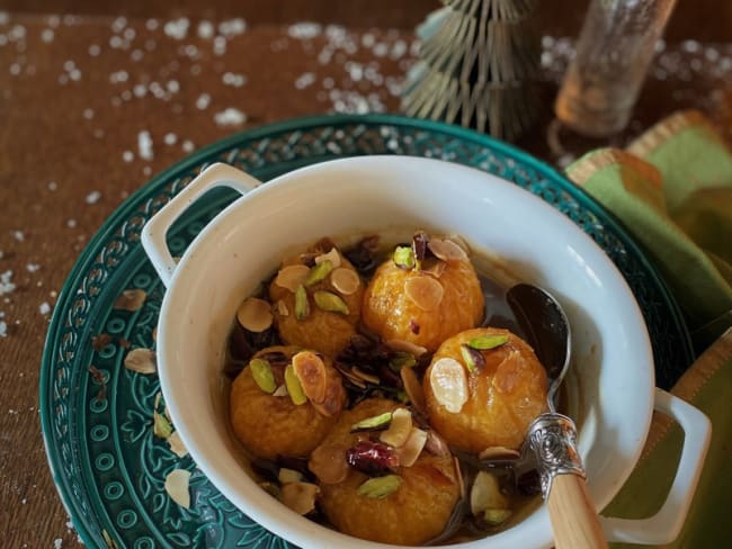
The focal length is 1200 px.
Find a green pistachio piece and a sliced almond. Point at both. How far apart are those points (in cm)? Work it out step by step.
Green pistachio piece: pixel (380, 486), depth ≈ 32.9 cm
Sliced almond: pixel (448, 384), depth ≈ 34.8 cm
Difference across the image ≈ 3.3 cm
Depth difference = 34.8 - 32.9 = 1.9 cm
Total distance = √(difference across the image² + depth difference²) = √(3.3² + 1.9²) = 3.8 cm
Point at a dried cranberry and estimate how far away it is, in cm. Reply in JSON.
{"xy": [372, 458], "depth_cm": 33.3}
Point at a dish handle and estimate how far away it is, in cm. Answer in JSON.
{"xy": [181, 206], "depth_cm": 35.7}
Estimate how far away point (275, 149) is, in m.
0.43
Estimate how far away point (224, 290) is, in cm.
36.4
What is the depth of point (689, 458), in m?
0.32
